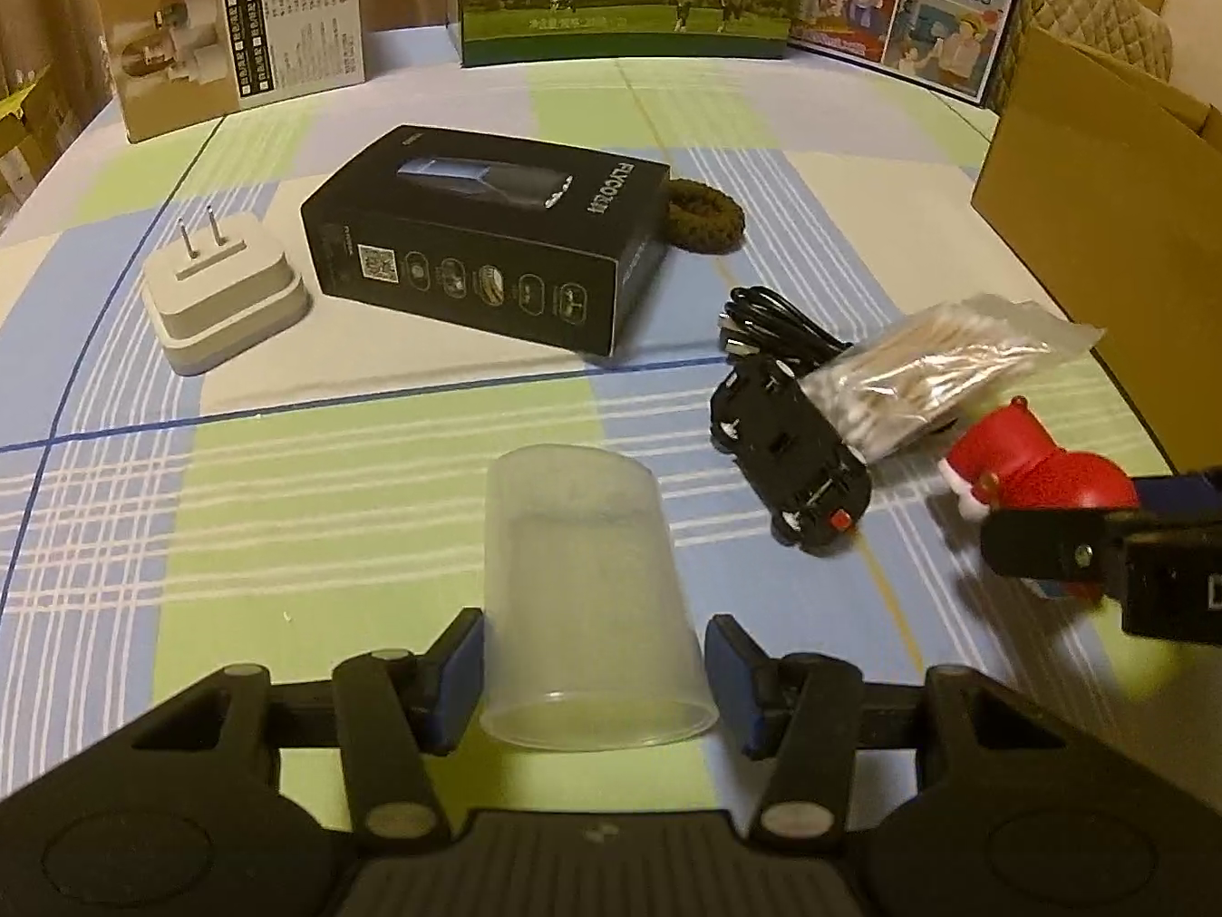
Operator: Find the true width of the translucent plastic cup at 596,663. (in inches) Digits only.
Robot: 1.8
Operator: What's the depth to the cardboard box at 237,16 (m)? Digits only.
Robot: 0.324
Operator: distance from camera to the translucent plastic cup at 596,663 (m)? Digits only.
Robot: 0.131
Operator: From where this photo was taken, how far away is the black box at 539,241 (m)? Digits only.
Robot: 0.214
